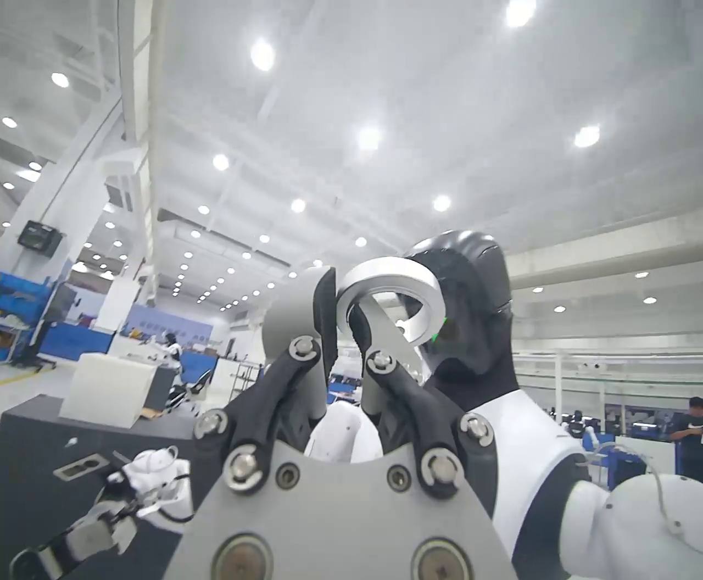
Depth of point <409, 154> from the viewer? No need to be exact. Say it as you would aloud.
Four hundred fifty-six centimetres
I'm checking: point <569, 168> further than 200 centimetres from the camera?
Yes
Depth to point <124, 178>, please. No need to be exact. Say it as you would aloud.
Five hundred fourteen centimetres
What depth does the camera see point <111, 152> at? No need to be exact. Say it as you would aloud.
Four hundred forty-three centimetres
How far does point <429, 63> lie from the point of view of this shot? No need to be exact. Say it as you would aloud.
Three hundred forty centimetres
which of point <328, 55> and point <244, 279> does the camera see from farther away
Point <244, 279>
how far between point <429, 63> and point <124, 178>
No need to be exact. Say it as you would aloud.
Five hundred ninety-six centimetres
